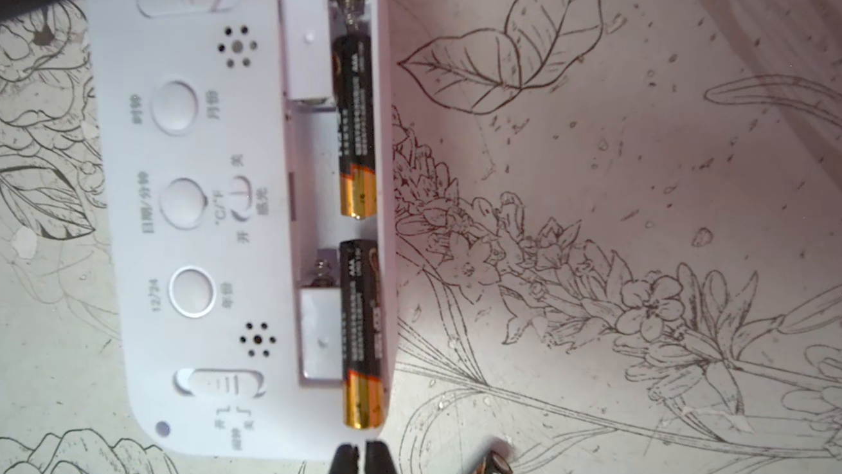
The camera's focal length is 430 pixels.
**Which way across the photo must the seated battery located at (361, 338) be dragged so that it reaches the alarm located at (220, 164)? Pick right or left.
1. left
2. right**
1. left

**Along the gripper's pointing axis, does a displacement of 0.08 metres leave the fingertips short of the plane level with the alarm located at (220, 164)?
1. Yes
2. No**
2. No

